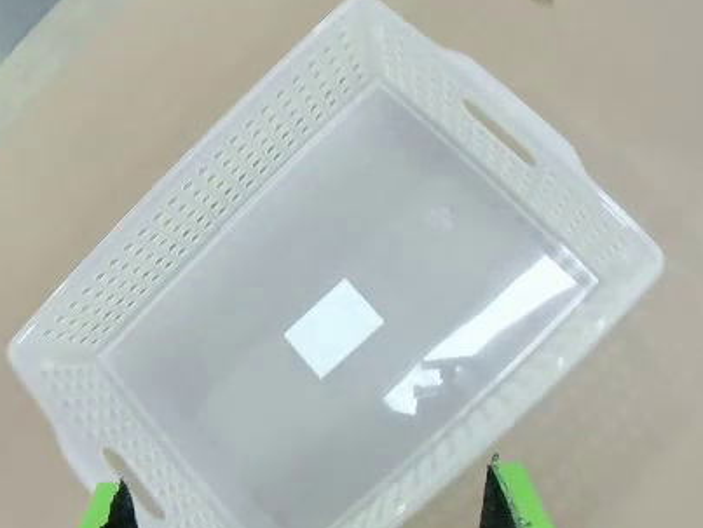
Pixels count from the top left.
I want to know how far the basket at (x=150, y=243) is from the camera.
Answer: 344mm
what depth is the point at (x=536, y=239) at
Answer: 356mm
Length of the straight line joining the point at (x=536, y=239) and the basket at (x=150, y=243)?
Answer: 220mm
Who is nearer to the camera, the point at (x=541, y=410) or the point at (x=321, y=6)?
Answer: The point at (x=541, y=410)
Is the point at (x=623, y=133) less than 700mm away from where the picture was taken? (Y/N)
Answer: Y
What distance is the point at (x=138, y=377) from the camera at?
Answer: 379mm
distance from camera to the point at (x=93, y=105)?
Answer: 414mm
